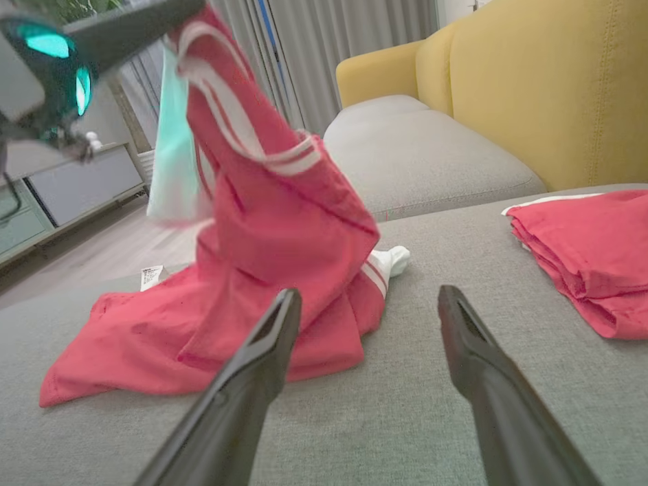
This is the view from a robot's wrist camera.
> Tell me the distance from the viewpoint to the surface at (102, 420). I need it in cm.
about 24.8 centimetres
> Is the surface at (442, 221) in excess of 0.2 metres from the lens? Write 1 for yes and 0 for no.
1
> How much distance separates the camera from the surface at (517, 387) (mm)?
about 64 millimetres
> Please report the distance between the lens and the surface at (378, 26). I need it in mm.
about 3262 millimetres
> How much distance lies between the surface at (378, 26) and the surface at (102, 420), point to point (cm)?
about 376.3 centimetres
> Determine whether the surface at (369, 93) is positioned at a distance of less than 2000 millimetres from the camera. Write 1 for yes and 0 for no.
0
